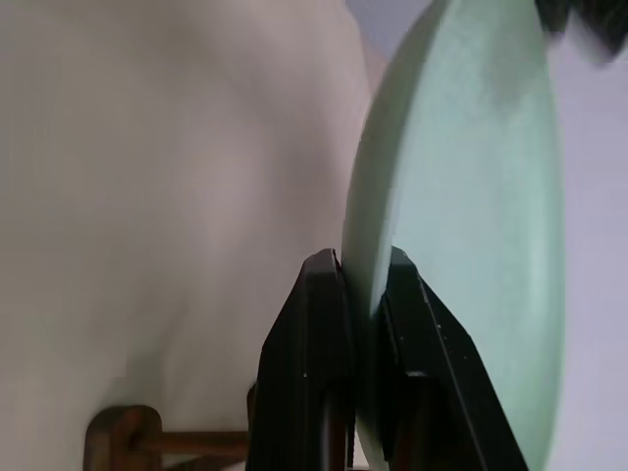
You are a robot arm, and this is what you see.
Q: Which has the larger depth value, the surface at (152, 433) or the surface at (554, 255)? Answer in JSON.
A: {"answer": "surface at (554, 255)"}
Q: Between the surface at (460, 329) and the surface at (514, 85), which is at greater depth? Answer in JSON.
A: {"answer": "surface at (514, 85)"}
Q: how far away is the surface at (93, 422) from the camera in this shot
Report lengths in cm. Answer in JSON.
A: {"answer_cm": 16.4}
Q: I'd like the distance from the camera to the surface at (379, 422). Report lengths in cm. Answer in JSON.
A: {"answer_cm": 6.6}
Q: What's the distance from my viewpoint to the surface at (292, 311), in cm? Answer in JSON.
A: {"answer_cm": 6.7}
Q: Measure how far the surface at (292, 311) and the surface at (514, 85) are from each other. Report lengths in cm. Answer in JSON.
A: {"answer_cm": 14.5}
